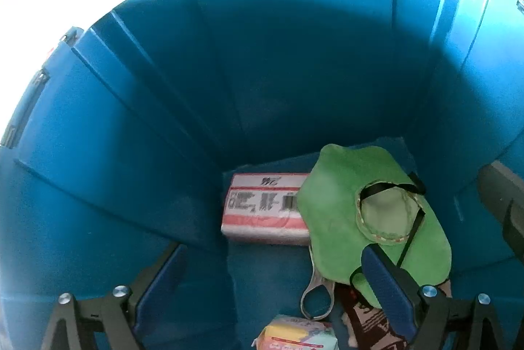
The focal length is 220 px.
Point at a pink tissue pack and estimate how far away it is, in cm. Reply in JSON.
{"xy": [264, 209], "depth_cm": 27.7}
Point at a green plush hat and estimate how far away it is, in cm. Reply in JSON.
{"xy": [364, 219], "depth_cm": 24.6}
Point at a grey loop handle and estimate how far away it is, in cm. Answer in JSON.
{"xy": [317, 296], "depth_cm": 25.7}
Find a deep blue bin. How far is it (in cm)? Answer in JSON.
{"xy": [135, 139], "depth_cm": 16.5}
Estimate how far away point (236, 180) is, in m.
0.30
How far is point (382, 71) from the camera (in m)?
0.20
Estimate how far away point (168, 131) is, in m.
0.21
